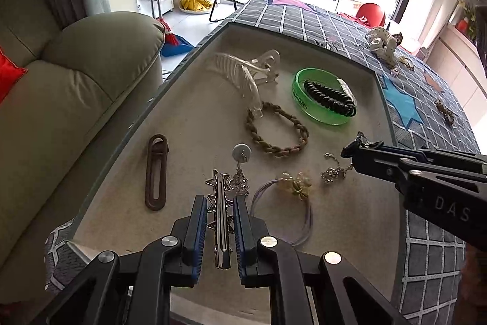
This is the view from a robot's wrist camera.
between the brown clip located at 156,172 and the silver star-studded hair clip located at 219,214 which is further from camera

brown clip

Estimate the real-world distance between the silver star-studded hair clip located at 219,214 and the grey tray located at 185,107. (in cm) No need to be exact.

11

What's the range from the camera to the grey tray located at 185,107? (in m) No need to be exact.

0.19

